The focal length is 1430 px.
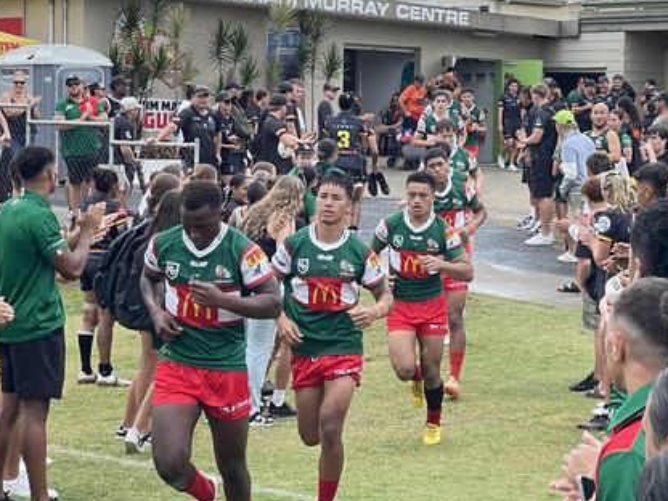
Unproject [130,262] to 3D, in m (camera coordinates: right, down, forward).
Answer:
(-1.35, 0.08, 9.61)

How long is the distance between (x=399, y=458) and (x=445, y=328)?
120 centimetres

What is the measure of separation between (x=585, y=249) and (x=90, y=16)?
18.3 metres

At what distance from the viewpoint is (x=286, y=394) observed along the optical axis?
12.0m

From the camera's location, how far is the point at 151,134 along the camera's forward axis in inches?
901

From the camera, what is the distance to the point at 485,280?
18.0 m

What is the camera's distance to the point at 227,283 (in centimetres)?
751

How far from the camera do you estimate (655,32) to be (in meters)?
35.8

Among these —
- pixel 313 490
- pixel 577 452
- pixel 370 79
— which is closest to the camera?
pixel 577 452

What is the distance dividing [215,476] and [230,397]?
2.00 m

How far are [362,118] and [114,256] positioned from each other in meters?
11.0

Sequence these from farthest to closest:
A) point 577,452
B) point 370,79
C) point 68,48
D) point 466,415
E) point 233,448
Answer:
point 370,79 → point 68,48 → point 466,415 → point 233,448 → point 577,452

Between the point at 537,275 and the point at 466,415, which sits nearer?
the point at 466,415

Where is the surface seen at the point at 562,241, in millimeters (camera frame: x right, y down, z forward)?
(3313, -127, 20647)

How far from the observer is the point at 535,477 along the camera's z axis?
9286mm

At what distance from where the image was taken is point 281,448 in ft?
33.5

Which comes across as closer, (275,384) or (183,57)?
(275,384)

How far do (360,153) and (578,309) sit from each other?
15.1ft

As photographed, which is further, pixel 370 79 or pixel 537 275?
pixel 370 79

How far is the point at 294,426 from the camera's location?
10951 millimetres

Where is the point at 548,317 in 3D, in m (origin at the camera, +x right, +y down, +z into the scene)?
(2.35, 0.73, 15.65)

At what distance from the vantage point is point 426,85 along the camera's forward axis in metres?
30.9

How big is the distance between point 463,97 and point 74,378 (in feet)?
42.0
